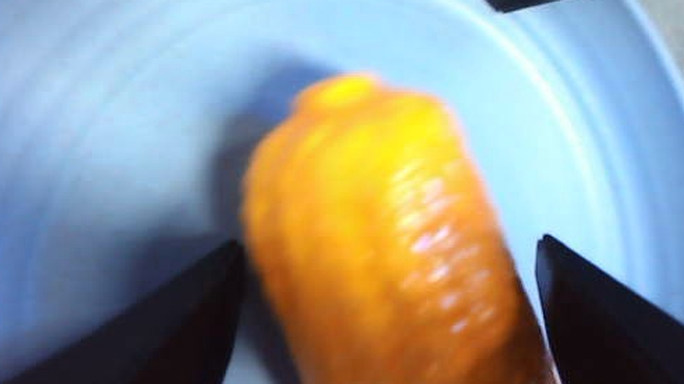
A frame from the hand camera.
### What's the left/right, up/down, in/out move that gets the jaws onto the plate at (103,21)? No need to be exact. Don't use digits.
left: fifty-eight millimetres, then up: forty-two millimetres, then forward: nineteen millimetres

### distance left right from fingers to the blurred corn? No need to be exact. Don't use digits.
left: two millimetres

